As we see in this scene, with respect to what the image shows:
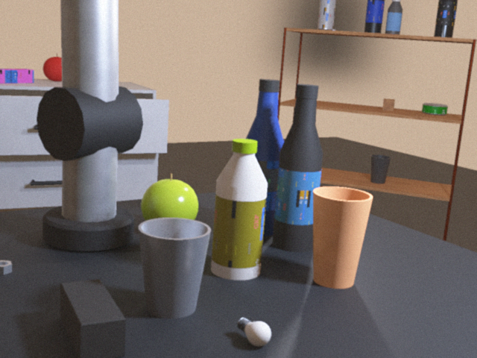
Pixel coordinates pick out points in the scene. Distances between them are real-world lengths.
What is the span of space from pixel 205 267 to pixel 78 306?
0.244 m

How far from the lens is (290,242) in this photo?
0.858 m

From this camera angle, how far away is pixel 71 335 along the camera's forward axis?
56.3 centimetres

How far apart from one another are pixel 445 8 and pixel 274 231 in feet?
4.671

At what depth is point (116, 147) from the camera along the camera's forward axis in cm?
82.0

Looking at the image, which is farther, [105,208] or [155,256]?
[105,208]

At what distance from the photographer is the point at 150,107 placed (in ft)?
5.546

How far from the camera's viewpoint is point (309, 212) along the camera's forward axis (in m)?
0.852

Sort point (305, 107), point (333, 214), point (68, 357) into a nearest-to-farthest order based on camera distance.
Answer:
point (68, 357), point (333, 214), point (305, 107)

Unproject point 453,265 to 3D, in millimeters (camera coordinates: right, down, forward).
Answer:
(299, 121, 850)

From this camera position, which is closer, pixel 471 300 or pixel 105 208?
pixel 471 300

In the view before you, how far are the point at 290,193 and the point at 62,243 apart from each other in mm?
311

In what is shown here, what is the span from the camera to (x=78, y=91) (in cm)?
77.2

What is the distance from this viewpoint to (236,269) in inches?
29.19

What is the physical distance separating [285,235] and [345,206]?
0.555 ft

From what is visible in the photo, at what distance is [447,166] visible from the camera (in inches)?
221.61

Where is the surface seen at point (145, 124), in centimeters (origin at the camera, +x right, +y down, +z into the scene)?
(-25.7, -15.2, 169.6)
